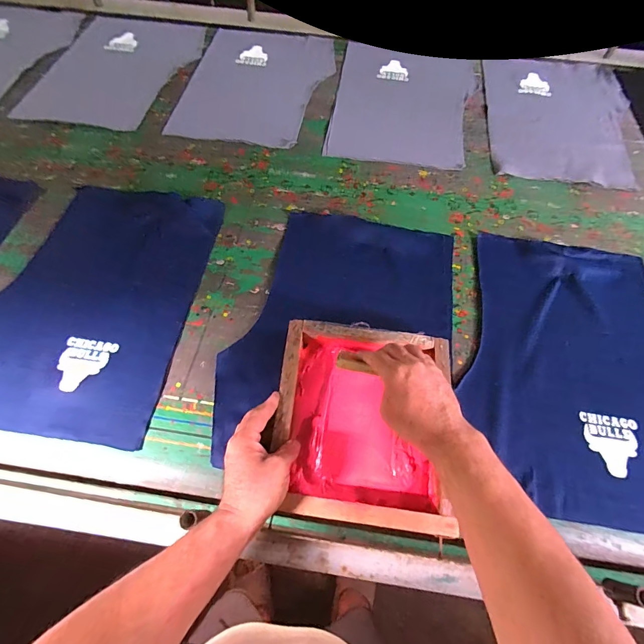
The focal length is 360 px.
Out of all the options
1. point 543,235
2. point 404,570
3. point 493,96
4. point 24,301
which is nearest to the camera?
point 404,570

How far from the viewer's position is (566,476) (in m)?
0.510

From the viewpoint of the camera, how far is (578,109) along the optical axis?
34.83 inches

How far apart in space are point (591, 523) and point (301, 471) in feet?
1.304

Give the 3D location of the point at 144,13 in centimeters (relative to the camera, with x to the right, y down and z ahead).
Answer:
(-52.4, -91.2, 106.8)

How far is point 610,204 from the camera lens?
749mm

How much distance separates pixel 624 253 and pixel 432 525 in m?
0.636

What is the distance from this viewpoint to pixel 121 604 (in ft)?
1.056

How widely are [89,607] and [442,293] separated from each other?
611mm

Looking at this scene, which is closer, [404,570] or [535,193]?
[404,570]

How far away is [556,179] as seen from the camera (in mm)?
777

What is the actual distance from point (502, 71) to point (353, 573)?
1.194m

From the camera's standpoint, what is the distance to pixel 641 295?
2.132 feet

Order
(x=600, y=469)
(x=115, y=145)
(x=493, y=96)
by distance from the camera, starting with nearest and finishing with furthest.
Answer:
(x=600, y=469) → (x=115, y=145) → (x=493, y=96)

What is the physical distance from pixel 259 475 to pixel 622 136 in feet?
3.546

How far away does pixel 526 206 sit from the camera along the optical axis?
0.740m

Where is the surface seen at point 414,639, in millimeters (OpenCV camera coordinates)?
(289, 993, 1128)

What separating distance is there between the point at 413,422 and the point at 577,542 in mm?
307

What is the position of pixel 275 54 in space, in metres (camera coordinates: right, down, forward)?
(-0.126, -0.716, 0.968)

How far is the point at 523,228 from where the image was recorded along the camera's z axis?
0.718m

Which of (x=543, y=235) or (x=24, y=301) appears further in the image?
(x=543, y=235)

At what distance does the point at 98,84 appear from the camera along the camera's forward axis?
1.055m

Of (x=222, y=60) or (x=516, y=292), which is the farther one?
(x=222, y=60)
